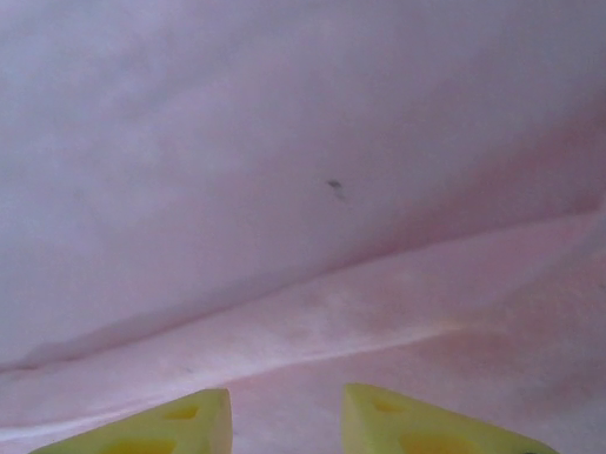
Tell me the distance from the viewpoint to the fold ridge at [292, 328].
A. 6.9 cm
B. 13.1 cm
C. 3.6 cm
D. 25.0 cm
B
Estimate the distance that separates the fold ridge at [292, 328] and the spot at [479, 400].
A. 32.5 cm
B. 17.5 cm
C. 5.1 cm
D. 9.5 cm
C
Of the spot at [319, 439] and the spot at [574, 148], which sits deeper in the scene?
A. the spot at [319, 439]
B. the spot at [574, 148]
A
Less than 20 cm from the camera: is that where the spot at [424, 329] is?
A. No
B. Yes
B
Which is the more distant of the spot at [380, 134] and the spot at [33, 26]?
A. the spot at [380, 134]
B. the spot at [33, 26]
B
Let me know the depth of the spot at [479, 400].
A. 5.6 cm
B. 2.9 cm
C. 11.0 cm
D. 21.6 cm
C
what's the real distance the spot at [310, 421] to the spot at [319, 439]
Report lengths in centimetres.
0.5 cm
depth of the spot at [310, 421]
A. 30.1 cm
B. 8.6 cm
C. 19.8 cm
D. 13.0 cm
D
